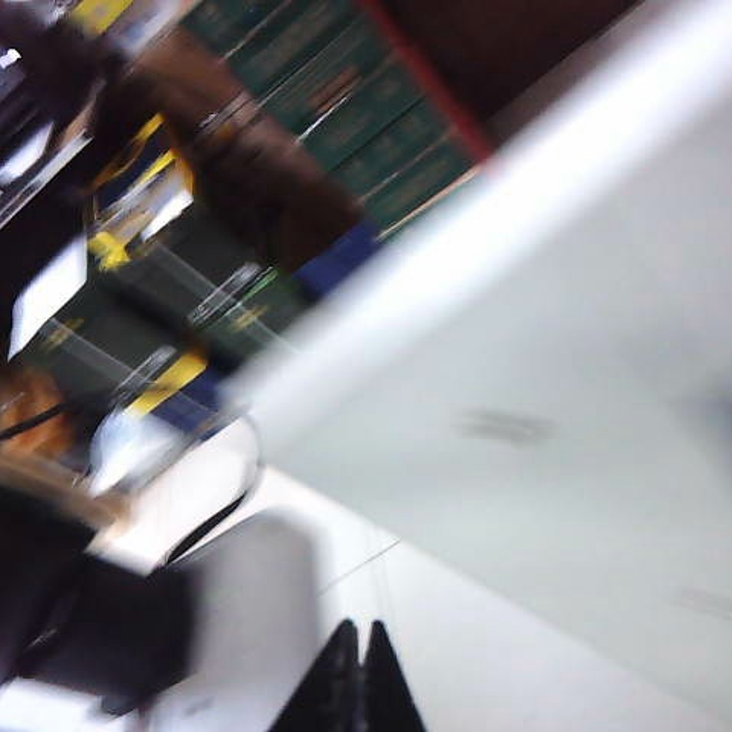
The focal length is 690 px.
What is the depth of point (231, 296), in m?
1.003
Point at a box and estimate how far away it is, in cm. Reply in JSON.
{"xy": [354, 54], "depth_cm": 77.4}
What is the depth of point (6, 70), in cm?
98.9
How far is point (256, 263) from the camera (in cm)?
97.9
